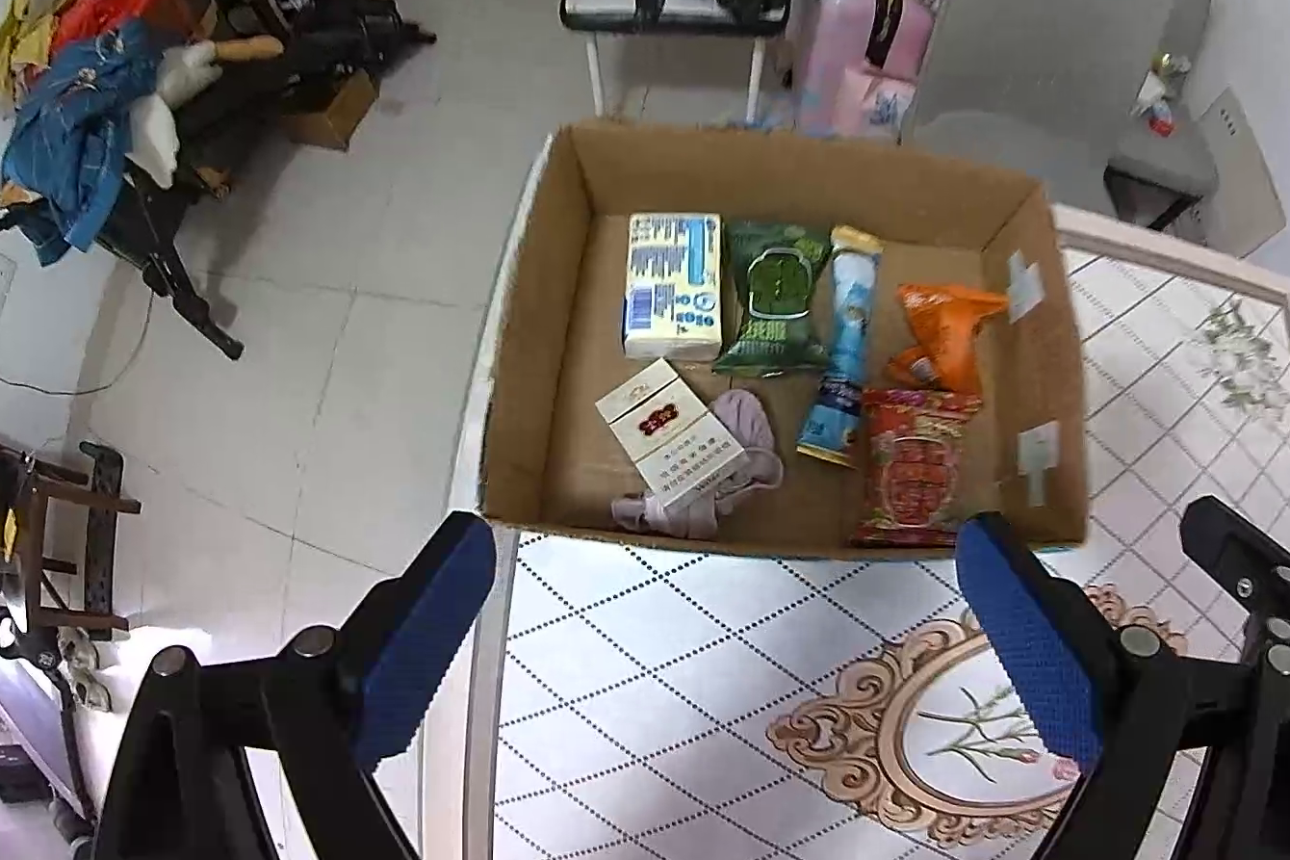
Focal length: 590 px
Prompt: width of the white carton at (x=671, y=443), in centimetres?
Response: About 5.8 cm.

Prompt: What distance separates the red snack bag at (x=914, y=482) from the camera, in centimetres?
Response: About 36.3 cm.

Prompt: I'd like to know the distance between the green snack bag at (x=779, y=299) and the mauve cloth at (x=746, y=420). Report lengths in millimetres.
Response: About 84 mm.

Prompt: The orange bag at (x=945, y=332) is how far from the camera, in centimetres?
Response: About 37.5 cm.

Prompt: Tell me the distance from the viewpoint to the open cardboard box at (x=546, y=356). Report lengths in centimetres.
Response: About 37.5 cm.

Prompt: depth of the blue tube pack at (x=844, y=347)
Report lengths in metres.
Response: About 0.400 m.

